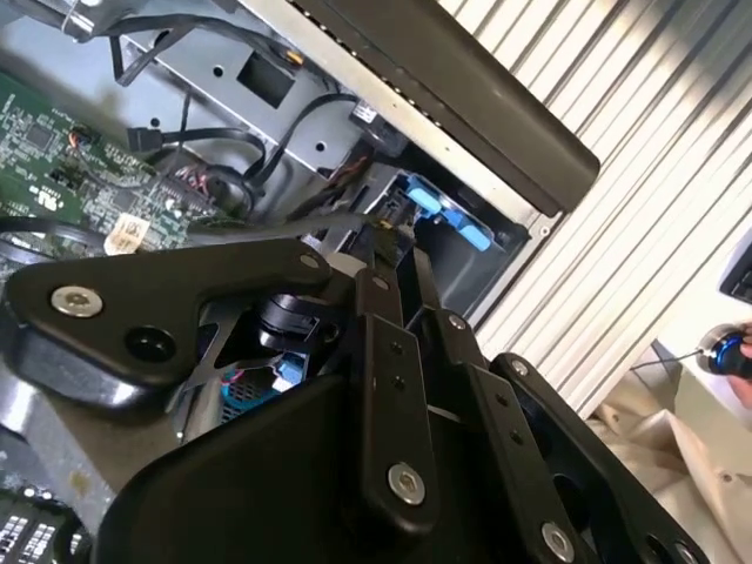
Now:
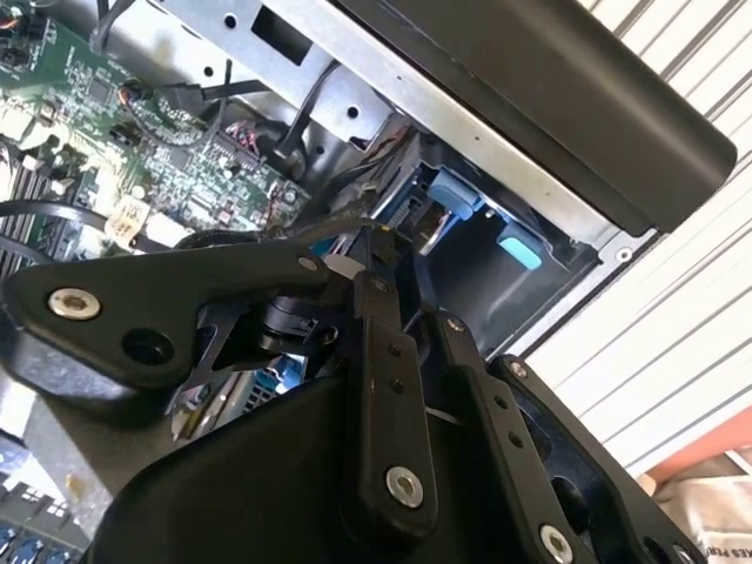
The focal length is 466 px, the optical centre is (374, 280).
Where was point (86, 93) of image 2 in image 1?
[23, 138]
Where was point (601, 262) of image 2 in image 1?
[530, 238]
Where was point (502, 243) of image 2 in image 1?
[462, 231]
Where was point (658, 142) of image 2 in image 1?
[557, 152]
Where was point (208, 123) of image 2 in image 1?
[156, 168]
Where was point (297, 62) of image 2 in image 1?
[275, 106]
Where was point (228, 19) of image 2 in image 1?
[216, 70]
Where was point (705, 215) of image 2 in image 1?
[562, 235]
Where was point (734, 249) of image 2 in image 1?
[584, 260]
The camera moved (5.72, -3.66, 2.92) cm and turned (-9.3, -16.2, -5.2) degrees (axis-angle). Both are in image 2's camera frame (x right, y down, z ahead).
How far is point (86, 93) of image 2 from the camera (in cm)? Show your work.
Same point in image 1: (23, 138)
Lens distortion: small
Corrected for the turn = (23, 138) rotated by (9.3, 16.2, 5.2) degrees = (198, 55)
Parallax in x = 198 - 86 = 112 px
Pixels from centre = 198 - 374 = -176 px
Depth = (focal length · move right - pixels from centre · move ahead) / parallax = (466 · 5.72 - (-176) · 2.92) / 112 = (2665.52 - (-513.92)) / 112 = 3179.44 / 112 = 28.4 cm
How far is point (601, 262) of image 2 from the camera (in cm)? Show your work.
Same point in image 1: (530, 238)
Lens distortion: small
Corrected for the turn = (530, 238) rotated by (9.3, 16.2, 5.2) degrees = (712, 171)
Parallax in x = 712 - 601 = 111 px
Pixels from centre = 712 - 374 = 338 px
Depth = (focal length · move right - pixels from centre · move ahead) / parallax = (466 · 5.72 - 338 · 2.92) / 111 = (2665.52 - 986.96) / 111 = 1678.56 / 111 = 15.1 cm
